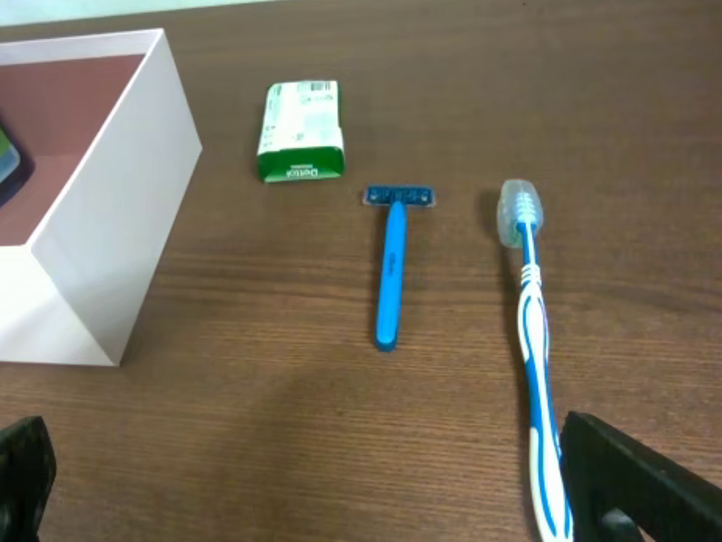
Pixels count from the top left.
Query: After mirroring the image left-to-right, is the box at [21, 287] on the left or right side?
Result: right
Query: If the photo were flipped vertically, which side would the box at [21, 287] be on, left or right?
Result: left
